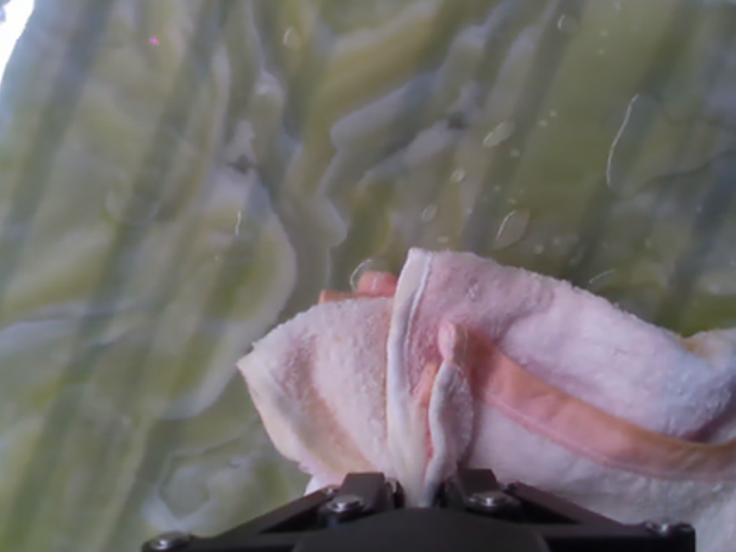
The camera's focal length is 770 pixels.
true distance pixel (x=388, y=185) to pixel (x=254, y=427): 10.6 cm
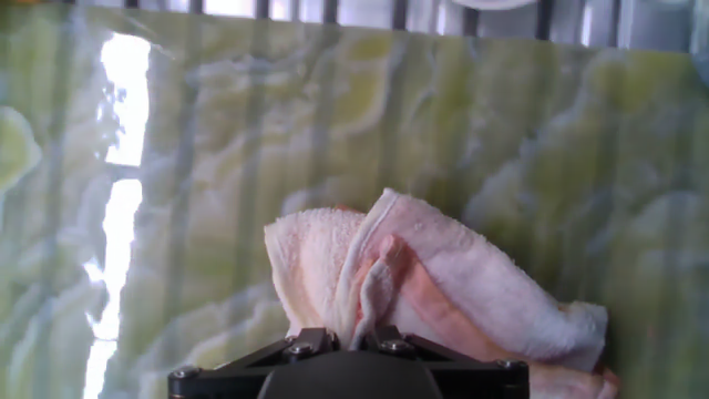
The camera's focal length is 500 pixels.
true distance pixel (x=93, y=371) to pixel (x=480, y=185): 26.1 cm
